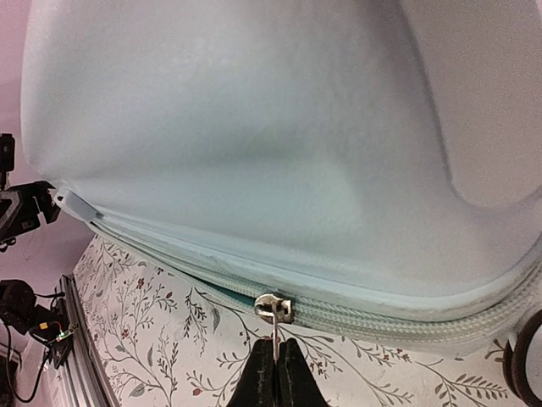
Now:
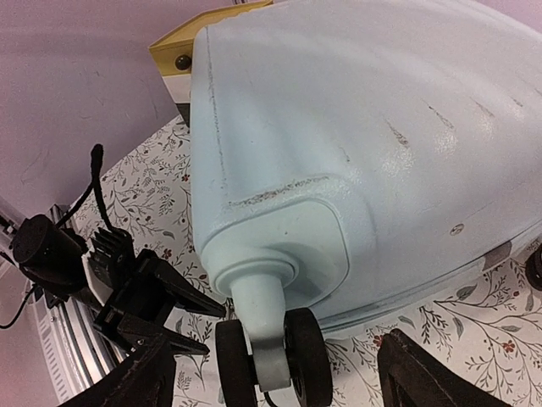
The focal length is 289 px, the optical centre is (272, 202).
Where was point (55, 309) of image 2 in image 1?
[60, 368]
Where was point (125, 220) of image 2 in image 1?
[110, 265]
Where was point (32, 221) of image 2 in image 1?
moved
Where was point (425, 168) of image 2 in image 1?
out of view
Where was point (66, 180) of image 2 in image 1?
[66, 249]
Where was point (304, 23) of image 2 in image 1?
out of view
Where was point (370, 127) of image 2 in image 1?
out of view
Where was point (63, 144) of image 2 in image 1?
hidden
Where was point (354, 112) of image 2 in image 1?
out of view
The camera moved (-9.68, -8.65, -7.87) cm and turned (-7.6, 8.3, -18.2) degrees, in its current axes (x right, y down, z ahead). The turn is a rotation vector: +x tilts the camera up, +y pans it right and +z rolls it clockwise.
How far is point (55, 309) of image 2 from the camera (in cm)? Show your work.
Same point in image 1: (60, 368)
Lens distortion: too large to triangulate
Estimated depth ~ 40.5 cm
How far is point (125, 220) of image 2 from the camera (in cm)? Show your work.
Same point in image 1: (110, 265)
Lens distortion: too large to triangulate
Estimated depth ~ 50.4 cm
